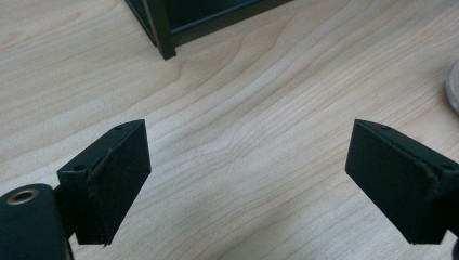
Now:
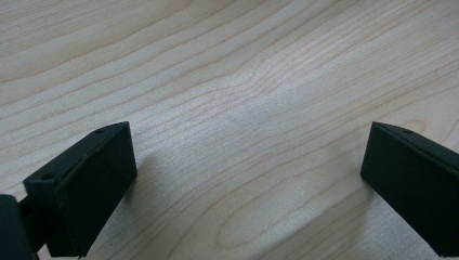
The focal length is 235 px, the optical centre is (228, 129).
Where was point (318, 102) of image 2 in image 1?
[282, 163]
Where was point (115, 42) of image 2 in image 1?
[117, 114]
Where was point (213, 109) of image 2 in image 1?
[198, 172]
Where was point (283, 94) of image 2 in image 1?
[254, 157]
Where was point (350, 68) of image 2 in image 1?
[307, 133]
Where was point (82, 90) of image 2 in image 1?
hidden
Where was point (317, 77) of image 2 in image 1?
[281, 141]
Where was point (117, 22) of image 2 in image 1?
[119, 94]
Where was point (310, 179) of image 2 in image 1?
[274, 229]
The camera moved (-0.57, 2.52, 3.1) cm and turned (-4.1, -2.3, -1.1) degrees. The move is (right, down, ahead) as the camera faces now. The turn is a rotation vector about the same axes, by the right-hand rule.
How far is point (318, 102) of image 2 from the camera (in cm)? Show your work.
Same point in image 1: (282, 163)
Lens distortion: small
Without the rotation = (282, 163) rotated by (4.1, 2.3, 1.1) degrees = (291, 147)
Shift in y = 147 - 102 = 45 px
Pixels from centre = 147 - 129 = 18 px
Depth = (focal length * move down - pixels from centre * move ahead) / shift = (235 * 2.52 - 18 * 3.1) / 45 = (592.2 - 55.8) / 45 = 536.4 / 45 = 11.9 cm
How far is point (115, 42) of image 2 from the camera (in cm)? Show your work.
Same point in image 1: (117, 114)
Lens distortion: small
Without the rotation = (117, 114) rotated by (4.1, 2.3, 1.1) degrees = (128, 95)
Shift in y = 95 - 42 = 53 px
Pixels from centre = 95 - 129 = -34 px
Depth = (focal length * move down - pixels from centre * move ahead) / shift = (235 * 2.52 - (-34) * 3.1) / 53 = (592.2 - (-105.4)) / 53 = 697.6 / 53 = 13.2 cm
